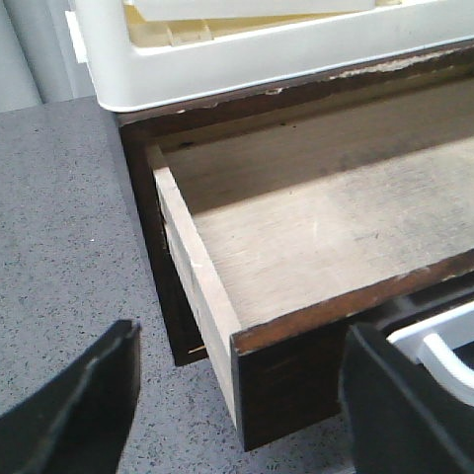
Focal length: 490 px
I can touch the white plastic rack @ column 252, row 50 with my fingertips by moving 0.8 cm to the right, 6.4 cm up and 16.7 cm forward.
Compared with the jaws, the drawer @ column 371, row 207 is off to the right.
Projected onto the approach axis, the distance from the fingertips to the drawer @ column 371, row 207 comes to 19.5 cm.
